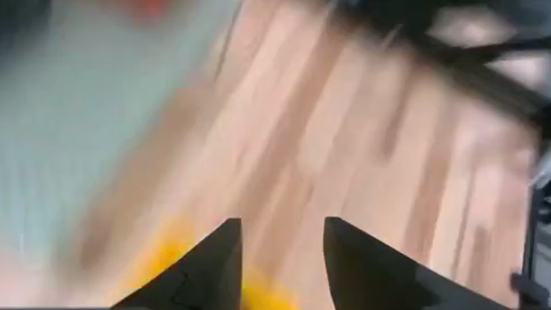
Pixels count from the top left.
depth of the point at [71, 267]
Answer:
0.359 m
please estimate depth for the point at [413, 202]
Answer:
0.527 m
For the point at [269, 168] and the point at [376, 90], whose distance to the camera is larger?
Answer:
the point at [376, 90]
Could you work out the distance between the point at [151, 68] and the point at [360, 1]?
Answer:
0.371 m
